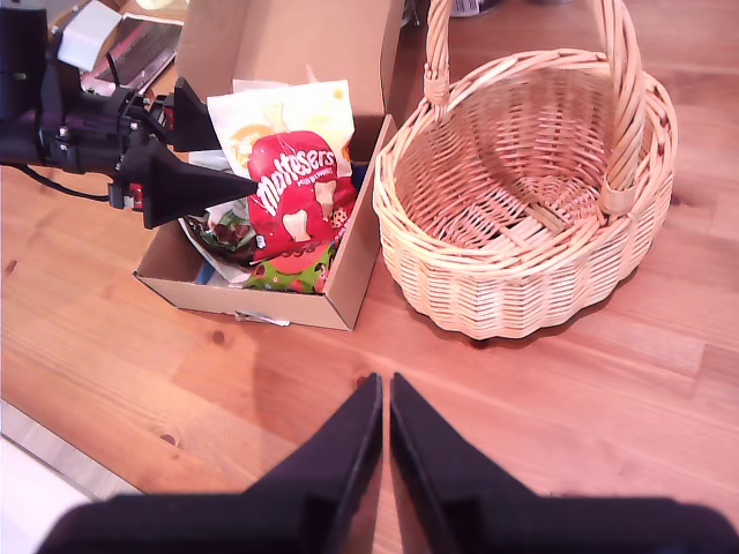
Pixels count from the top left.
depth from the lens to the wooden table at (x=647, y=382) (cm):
37.6
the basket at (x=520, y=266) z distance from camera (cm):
31.3
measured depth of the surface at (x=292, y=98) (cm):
47.2
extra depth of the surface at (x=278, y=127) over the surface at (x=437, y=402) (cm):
6.3
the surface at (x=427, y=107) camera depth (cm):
40.6
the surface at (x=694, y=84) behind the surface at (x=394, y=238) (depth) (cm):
14.1
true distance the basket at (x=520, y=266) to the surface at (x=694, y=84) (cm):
33.8
